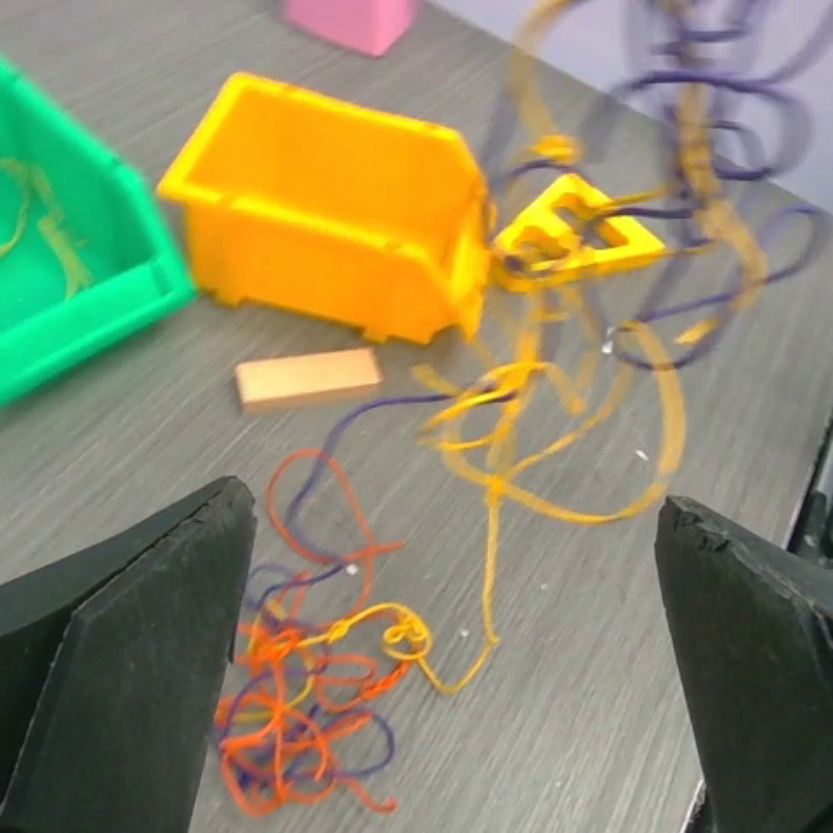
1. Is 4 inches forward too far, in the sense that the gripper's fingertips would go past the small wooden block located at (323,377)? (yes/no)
No.
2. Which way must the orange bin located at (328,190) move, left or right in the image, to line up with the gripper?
Right.
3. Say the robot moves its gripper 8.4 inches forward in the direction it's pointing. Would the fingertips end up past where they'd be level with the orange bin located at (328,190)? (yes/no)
No.
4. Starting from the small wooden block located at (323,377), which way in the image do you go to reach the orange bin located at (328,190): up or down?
Up.
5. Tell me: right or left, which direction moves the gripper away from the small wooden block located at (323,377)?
Right.
